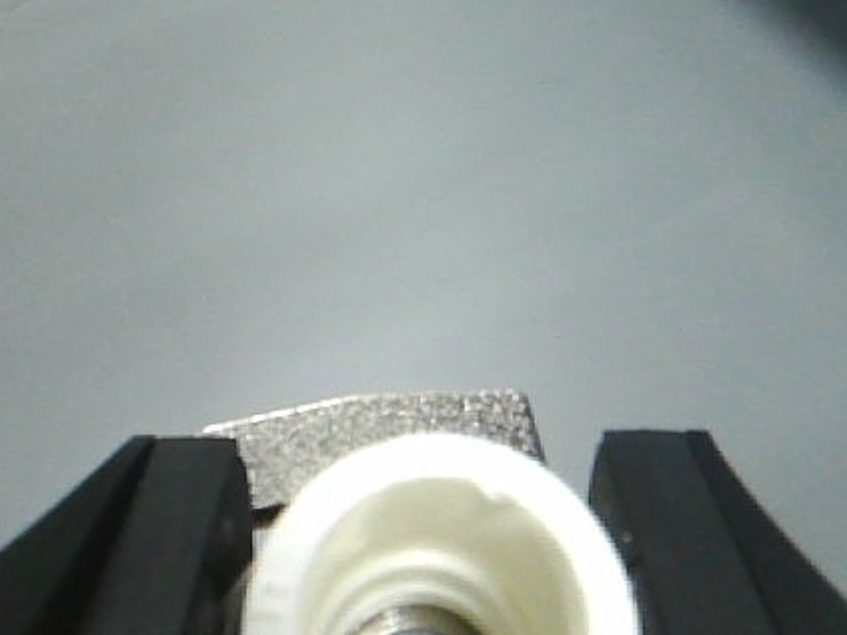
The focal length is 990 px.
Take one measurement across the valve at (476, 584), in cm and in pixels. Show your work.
True size ≈ 3.8 cm
Edge pixels: (247, 584), (631, 584)
Apparent size = 631 - 247 = 384 px
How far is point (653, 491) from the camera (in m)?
0.105
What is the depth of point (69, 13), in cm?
199.6
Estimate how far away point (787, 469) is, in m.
1.161
